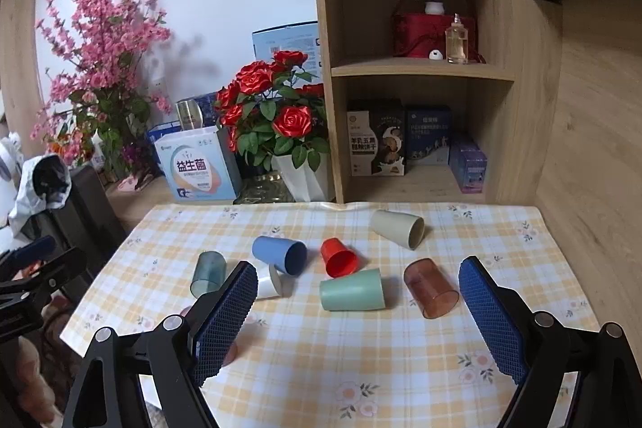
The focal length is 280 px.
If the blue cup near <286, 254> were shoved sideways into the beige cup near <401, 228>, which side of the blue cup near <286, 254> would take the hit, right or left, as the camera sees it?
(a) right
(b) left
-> (a) right
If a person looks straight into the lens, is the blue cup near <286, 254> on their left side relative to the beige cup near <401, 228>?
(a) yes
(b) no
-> (b) no
